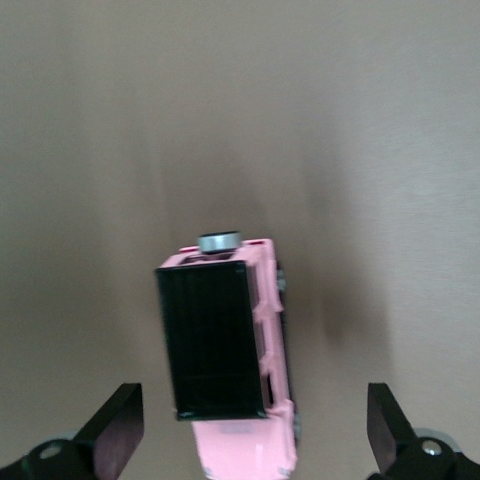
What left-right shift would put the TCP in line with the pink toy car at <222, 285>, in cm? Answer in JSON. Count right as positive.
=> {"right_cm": -1.4}
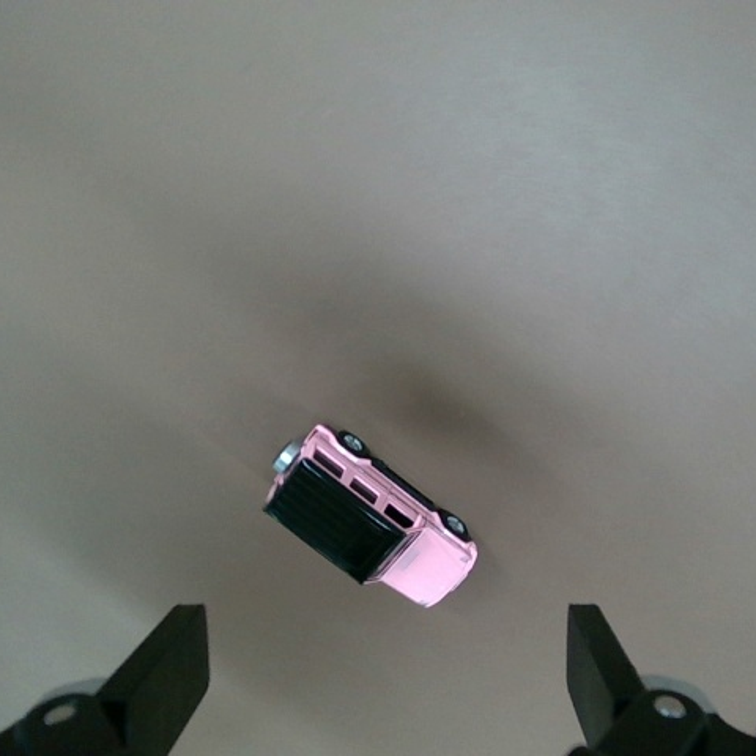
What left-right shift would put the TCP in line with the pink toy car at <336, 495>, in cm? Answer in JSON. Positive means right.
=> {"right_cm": -4.0}
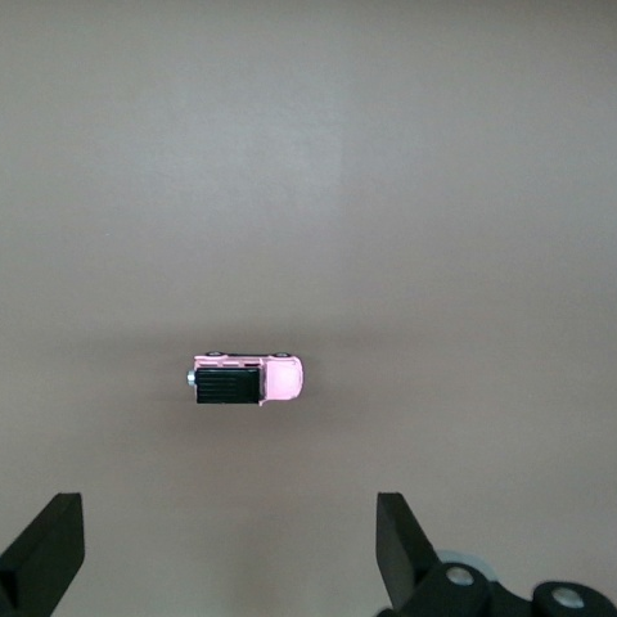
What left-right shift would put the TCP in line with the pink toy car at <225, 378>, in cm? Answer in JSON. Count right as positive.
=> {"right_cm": -3.1}
